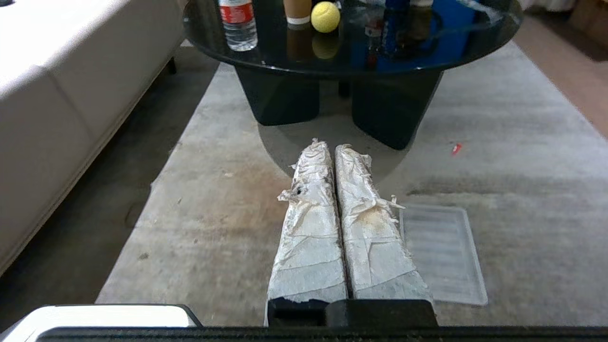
Check the photo: how much farther is the spot at column 282, row 121 than the tennis ball near column 325, row 17? [inches] Leave out the unit. 19.2
Is the spot at column 95, row 264 nearer the camera than the spot at column 119, row 38, or is it the reverse? spot at column 95, row 264
Estimate depth: the spot at column 62, row 248. [inches] Leave out the unit. 33.5
How far off is the spot at column 577, row 235 from whoever took this picture? [inches] Leave out the unit. 31.4
What's the depth to the spot at column 500, row 228? [inches] Leave out the unit. 32.4
Compute the depth of the spot at column 413, row 227 in camera coordinates. [inches] Leave out the unit. 33.0
Between the spot at column 282, row 121 and the tennis ball near column 325, row 17, how far is it? [inches] Leave out the unit. 20.7
